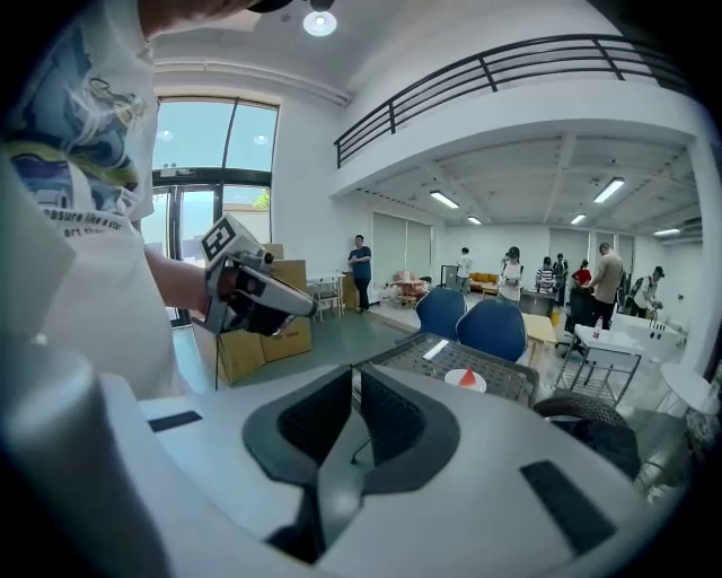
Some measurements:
Operator: Please tell me whether point [289, 207] or point [429, 318] is farther from the camera.
Robot: Point [289, 207]
Operator: What's the distance between point [429, 318] and point [332, 326]?
Robot: Approximately 1.77 m
Operator: Which has the lower depth value, point [307, 327] or point [332, 326]?
Robot: Point [307, 327]
